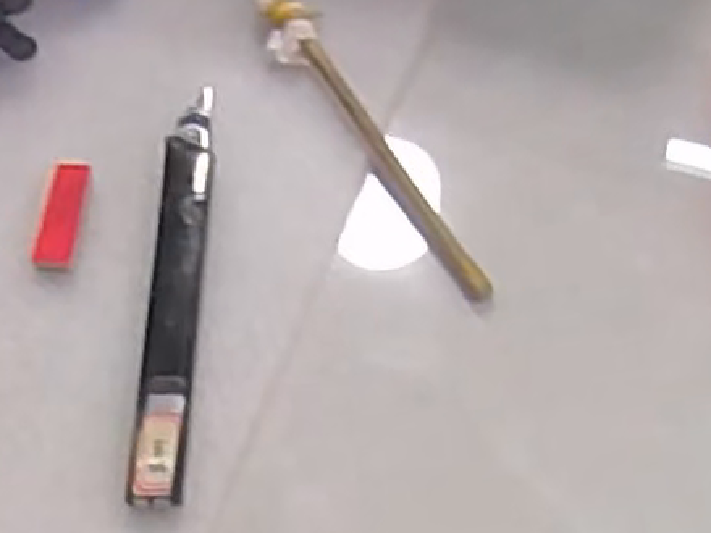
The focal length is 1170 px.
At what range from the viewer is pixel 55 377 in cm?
35.0

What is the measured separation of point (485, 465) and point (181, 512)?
0.277 feet

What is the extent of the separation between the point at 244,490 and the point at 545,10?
206 mm

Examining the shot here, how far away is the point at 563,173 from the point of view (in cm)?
38.6

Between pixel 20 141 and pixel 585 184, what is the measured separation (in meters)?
0.185

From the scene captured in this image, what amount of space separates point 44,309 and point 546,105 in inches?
6.97

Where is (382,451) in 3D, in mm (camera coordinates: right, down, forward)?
(8, 52, 332)

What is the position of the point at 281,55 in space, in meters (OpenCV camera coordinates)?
(-0.024, -0.071, 0.400)

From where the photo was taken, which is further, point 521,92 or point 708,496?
point 521,92

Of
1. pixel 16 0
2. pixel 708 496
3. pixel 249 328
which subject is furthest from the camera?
pixel 16 0

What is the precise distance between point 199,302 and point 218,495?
0.060m

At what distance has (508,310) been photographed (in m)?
0.355

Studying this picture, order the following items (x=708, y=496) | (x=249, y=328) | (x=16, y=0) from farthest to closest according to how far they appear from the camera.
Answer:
(x=16, y=0)
(x=249, y=328)
(x=708, y=496)

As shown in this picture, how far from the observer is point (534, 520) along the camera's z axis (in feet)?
1.049

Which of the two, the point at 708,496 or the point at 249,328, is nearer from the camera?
the point at 708,496

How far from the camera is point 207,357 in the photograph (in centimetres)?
34.7

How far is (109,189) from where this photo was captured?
378 mm

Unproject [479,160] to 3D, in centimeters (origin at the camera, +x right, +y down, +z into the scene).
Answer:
(4.2, -3.6, 39.2)

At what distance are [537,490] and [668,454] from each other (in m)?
0.040

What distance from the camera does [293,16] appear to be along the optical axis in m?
0.403

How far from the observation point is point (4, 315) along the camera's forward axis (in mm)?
364

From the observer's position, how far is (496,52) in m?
0.413

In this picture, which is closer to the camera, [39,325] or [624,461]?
[624,461]
